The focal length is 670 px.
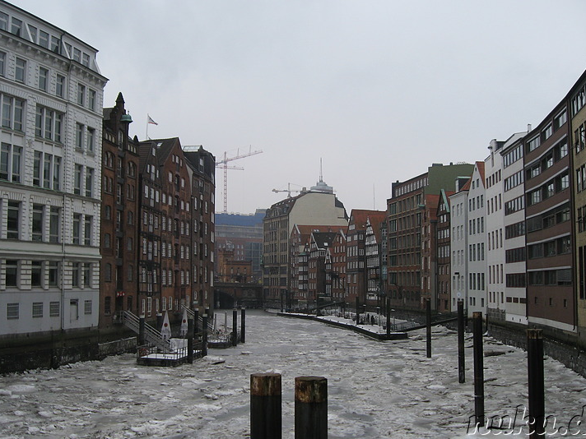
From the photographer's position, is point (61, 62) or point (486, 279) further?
point (486, 279)

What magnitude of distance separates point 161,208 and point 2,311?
3162 centimetres

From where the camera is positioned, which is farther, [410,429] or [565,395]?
[565,395]

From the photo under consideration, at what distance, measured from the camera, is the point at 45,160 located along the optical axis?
45305 millimetres

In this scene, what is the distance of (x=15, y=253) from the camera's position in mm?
41488

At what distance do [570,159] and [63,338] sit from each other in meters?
37.8

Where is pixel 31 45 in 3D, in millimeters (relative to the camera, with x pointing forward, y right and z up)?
(43024, -16828, 11208)

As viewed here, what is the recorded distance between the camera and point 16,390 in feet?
115

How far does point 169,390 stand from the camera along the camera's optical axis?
121ft

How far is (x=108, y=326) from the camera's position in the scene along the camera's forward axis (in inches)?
2087

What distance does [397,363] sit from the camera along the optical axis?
50611mm

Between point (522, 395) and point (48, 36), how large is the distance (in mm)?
37520

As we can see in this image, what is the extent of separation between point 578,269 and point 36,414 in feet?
116

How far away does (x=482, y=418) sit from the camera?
91.0 ft

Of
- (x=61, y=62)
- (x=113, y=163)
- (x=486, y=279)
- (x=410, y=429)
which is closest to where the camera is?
(x=410, y=429)

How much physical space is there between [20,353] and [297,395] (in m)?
35.0

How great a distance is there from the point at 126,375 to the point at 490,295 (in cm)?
4873

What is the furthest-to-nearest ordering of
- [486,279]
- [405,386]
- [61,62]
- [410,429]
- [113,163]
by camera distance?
[486,279] → [113,163] → [61,62] → [405,386] → [410,429]

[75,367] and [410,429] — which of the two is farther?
[75,367]

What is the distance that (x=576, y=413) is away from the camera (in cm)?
2815

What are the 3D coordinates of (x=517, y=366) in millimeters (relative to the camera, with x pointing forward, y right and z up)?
(45464, 15149, -9925)

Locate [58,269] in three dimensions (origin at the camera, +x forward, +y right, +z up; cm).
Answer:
(4606, -1619, -343)

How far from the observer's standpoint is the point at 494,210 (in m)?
77.2
